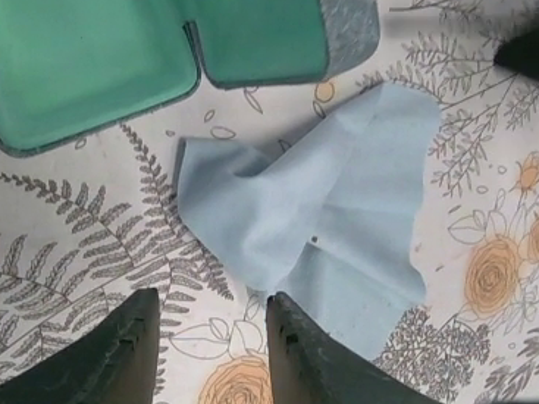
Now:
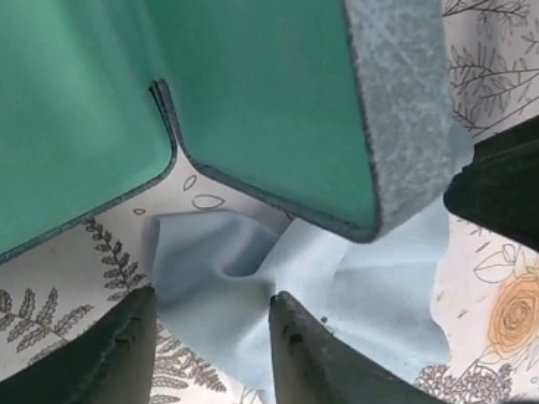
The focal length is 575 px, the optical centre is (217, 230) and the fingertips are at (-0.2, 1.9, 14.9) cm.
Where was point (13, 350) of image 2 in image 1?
[69, 231]
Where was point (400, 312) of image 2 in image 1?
[381, 250]
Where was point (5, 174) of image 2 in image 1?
[74, 87]
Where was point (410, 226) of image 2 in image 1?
[387, 177]
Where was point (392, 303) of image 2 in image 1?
[375, 242]
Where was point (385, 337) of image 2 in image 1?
[368, 264]
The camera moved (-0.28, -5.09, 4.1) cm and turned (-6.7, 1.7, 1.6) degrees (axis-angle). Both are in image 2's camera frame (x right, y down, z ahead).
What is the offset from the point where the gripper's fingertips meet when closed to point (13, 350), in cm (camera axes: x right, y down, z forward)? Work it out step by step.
In image 1: (69, 231)
Lens distortion: small
With the camera's turn undone = (69, 231) rotated by (6.7, -1.7, -1.6) degrees = (49, 168)
Shift in y = 168 - 350 = -182 px
Pixels from centre = 168 - 230 = -62 px
Depth = (focal length * move down - pixels from centre * move ahead) / shift = (575 * (-5.09) - (-62) * 4.1) / (-182) = (-2926.75 - (-254.2)) / (-182) = -2672.55 / (-182) = 14.7 cm
Right of the camera = (x - centre x) * depth / focal length = (13 - 217) * 14.7 / 575 = -5.2 cm
Down from the camera = (y - centre y) * depth / focal length = (350 - 230) * 14.7 / 575 = 3.1 cm
Offset = (right, down, depth) - fingertips = (-5.2, 3.1, 14.7) - (-0.2, 1.9, 14.9) = (-5.0, 1.2, -0.2) cm
Is that point where the fingertips would close? no
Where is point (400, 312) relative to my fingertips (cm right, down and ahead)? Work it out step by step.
In image 1: (381, 250)
Lens distortion: small
With the camera's turn undone = (381, 250) rotated by (6.7, -1.7, -1.6) degrees = (363, 178)
Shift in y = 178 - 312 = -134 px
Pixels from centre = 178 - 230 = -52 px
Depth = (focal length * move down - pixels from centre * move ahead) / shift = (575 * (-5.09) - (-52) * 4.1) / (-134) = (-2926.75 - (-213.2)) / (-134) = -2713.55 / (-134) = 20.3 cm
Right of the camera = (x - centre x) * depth / focal length = (400 - 217) * 20.3 / 575 = 6.5 cm
Down from the camera = (y - centre y) * depth / focal length = (312 - 230) * 20.3 / 575 = 2.9 cm
Offset = (right, down, depth) - fingertips = (6.5, 2.9, 20.3) - (-0.2, 1.9, 14.9) = (6.7, 1.0, 5.4) cm
Is that point where the fingertips would close? no
